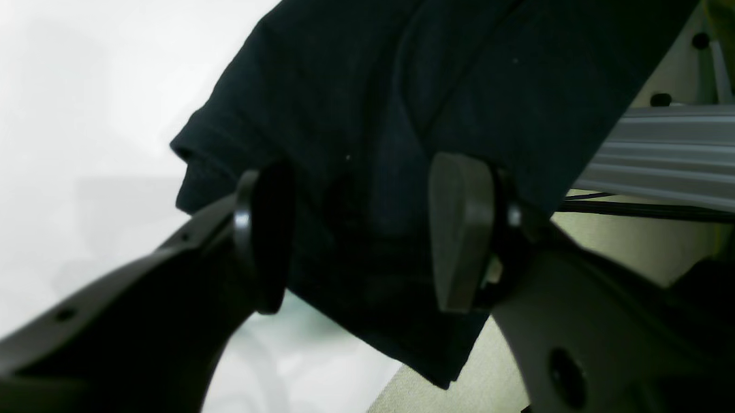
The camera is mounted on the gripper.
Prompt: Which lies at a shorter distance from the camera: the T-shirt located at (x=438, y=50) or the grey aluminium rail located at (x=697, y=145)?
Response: the T-shirt

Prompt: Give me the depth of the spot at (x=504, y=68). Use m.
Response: 0.210 meters

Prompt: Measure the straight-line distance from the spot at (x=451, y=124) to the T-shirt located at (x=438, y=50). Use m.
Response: 0.040 meters

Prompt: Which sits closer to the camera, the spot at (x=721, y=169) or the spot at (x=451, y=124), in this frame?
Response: the spot at (x=451, y=124)

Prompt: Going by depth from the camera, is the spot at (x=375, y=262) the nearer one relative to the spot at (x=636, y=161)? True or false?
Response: true

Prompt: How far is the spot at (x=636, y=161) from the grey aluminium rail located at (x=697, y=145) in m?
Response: 0.042 meters

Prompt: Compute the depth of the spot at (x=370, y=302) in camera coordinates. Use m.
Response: 0.199 meters

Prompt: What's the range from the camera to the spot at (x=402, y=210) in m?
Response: 0.196 meters

